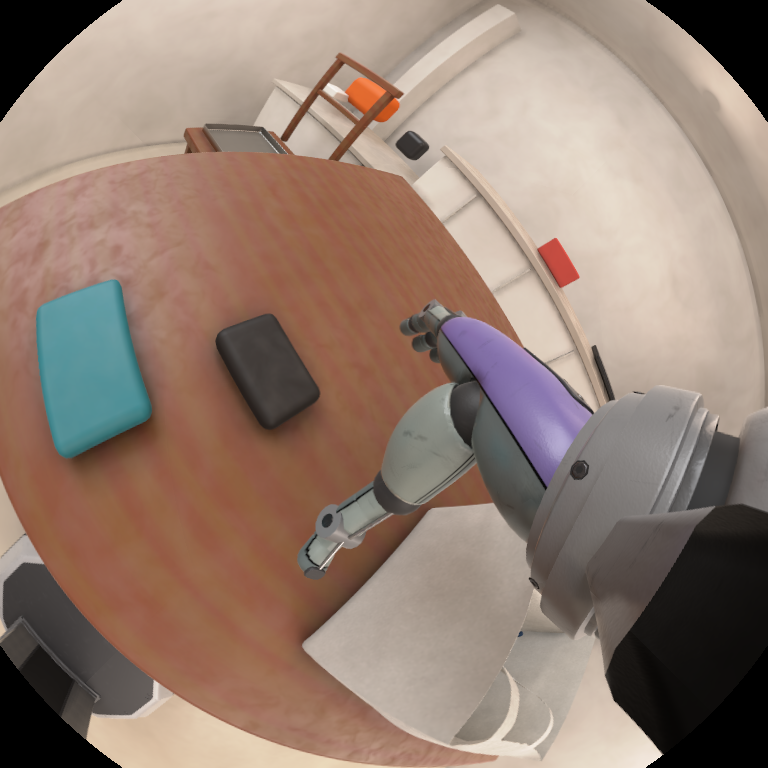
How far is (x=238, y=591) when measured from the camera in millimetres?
191

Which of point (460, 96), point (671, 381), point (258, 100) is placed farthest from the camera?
point (671, 381)

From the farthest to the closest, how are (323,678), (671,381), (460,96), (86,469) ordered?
(671,381) > (460,96) > (323,678) > (86,469)

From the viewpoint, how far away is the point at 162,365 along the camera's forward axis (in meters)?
0.221

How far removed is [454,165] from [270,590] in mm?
1457

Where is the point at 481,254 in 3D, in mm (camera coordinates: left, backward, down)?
(-438, -1113, -581)

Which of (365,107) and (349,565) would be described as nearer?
(349,565)

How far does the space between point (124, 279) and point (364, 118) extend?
1.037 metres

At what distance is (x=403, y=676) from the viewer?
0.420ft

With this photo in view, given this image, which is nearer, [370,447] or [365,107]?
[370,447]

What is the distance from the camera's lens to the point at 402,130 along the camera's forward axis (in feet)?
5.406

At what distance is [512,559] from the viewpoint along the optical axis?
202 mm

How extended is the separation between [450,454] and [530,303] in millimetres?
1253

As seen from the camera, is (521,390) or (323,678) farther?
(323,678)

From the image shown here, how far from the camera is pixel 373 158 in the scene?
99.4 centimetres

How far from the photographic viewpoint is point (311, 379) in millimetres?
303

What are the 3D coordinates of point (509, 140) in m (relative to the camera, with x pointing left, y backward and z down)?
(-0.899, -1.320, -1.744)

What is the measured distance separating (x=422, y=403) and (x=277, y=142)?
1326mm

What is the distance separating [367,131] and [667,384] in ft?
9.218

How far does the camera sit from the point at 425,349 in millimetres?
211

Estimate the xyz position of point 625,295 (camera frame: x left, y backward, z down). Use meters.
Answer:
(-1.735, -1.411, -0.636)

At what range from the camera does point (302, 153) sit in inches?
42.50

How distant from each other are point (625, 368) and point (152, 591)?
2.594 m
